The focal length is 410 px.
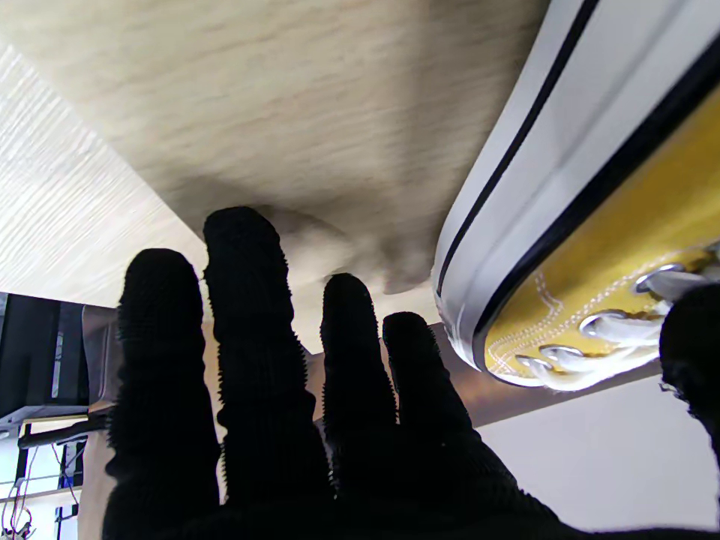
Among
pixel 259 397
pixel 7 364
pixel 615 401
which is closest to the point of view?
pixel 259 397

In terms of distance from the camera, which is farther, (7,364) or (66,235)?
(7,364)

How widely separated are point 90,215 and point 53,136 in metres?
0.08

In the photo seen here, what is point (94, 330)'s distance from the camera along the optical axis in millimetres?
523

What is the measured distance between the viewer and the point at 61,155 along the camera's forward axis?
248 millimetres

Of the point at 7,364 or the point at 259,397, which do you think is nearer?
the point at 259,397

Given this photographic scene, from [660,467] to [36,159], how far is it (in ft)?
1.43

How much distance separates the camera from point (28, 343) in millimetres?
1010

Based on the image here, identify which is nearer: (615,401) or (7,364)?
(615,401)

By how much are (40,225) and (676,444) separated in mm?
460

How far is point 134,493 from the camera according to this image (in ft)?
0.27

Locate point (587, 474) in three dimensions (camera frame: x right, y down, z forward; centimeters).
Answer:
(15.4, 13.8, 27.9)

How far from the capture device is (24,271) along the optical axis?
1.105 feet

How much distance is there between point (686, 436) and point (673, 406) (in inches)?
0.73

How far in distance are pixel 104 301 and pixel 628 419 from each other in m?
0.47

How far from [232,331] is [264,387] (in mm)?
14

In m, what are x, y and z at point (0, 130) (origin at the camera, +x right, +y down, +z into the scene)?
(-0.200, -0.077, 0.222)

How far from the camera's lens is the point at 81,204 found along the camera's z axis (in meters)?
0.29

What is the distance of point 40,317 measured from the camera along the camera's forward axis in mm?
1048

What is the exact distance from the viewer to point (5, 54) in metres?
0.19

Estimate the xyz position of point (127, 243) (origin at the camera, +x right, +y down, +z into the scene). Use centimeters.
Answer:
(-19.7, -2.3, 34.4)

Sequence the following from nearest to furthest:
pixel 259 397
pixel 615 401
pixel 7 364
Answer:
1. pixel 259 397
2. pixel 615 401
3. pixel 7 364

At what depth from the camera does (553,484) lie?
28.5 cm
